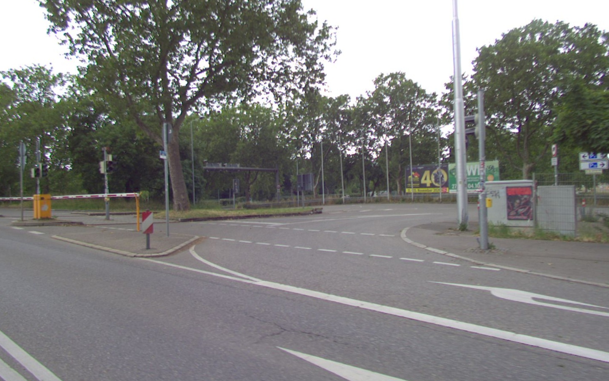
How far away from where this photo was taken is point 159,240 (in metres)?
11.2

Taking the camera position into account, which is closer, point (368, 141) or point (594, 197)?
point (594, 197)

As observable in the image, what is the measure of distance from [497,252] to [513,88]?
28.5 meters

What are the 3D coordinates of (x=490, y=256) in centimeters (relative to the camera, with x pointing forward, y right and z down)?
(857, 372, 128)

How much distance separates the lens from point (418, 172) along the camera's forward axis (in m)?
44.4

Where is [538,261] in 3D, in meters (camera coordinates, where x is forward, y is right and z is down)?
(7.90, 4.28, 1.25)

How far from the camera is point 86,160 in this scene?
4058 cm

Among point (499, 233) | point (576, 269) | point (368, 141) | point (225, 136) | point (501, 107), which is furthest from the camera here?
point (225, 136)

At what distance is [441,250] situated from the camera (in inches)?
373

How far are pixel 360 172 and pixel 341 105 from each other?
815 centimetres

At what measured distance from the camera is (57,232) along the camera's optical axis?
15.1 meters

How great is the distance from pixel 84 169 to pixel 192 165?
12549 millimetres

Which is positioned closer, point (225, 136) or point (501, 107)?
point (501, 107)

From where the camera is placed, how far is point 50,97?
3931 cm

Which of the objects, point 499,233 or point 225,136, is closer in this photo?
point 499,233

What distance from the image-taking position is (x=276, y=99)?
2502 centimetres

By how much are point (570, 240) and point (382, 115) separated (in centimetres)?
3669

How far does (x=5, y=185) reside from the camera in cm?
3786

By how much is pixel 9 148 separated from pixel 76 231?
30299mm

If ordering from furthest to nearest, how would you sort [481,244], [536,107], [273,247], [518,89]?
[536,107]
[518,89]
[273,247]
[481,244]

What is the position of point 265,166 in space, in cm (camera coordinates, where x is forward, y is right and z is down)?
(5990, -562, -339)

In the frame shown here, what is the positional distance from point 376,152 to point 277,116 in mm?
21087

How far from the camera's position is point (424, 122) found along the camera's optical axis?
44.7 m
